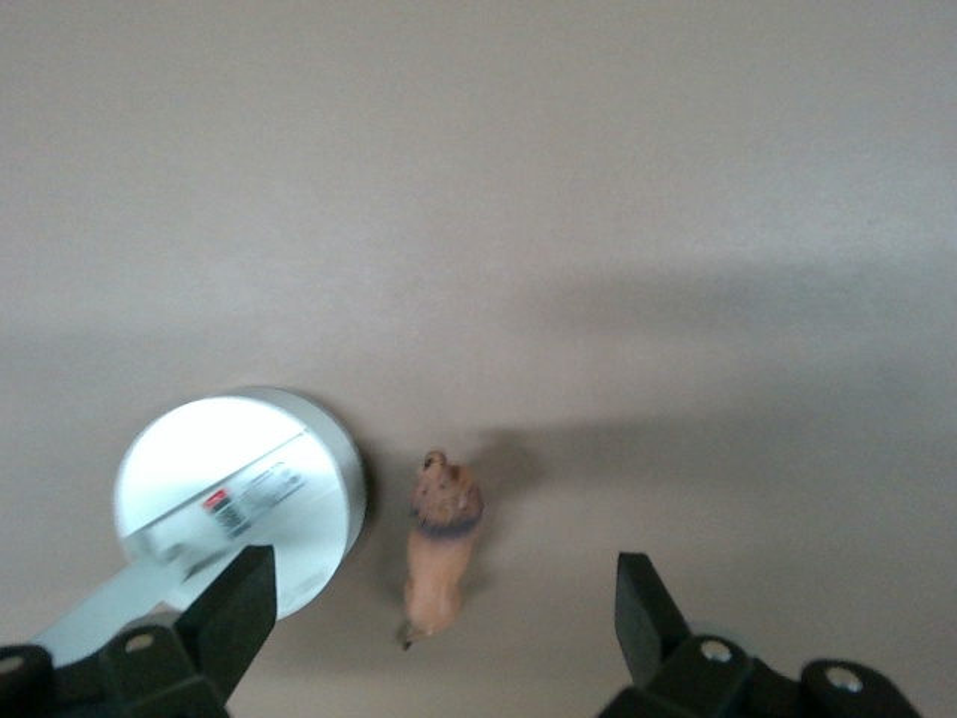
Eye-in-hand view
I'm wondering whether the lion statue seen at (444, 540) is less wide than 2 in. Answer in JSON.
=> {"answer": true}
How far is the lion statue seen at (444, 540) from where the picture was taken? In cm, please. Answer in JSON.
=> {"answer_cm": 25.0}
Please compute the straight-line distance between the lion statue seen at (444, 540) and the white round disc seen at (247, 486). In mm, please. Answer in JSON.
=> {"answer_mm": 111}
